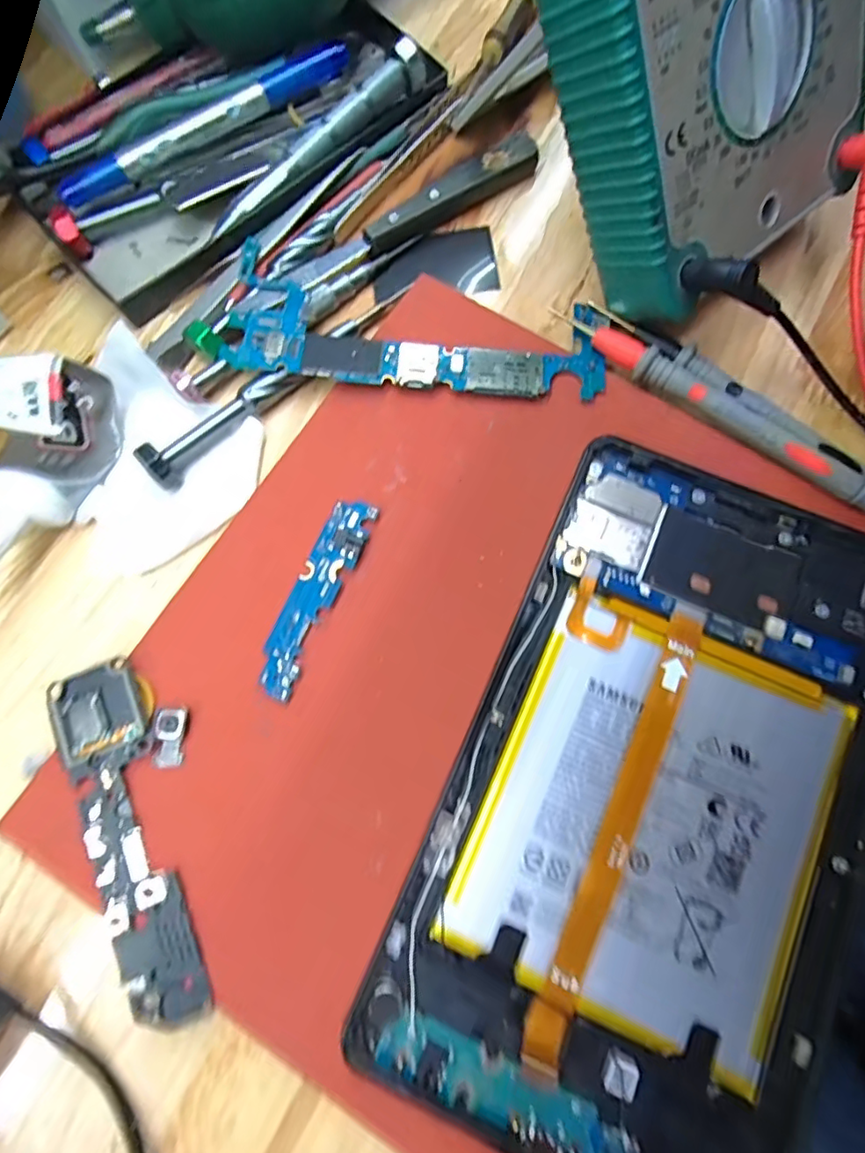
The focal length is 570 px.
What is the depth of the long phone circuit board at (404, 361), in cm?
21.8
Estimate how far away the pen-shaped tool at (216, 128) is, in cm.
23.7
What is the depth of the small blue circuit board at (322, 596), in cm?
19.5
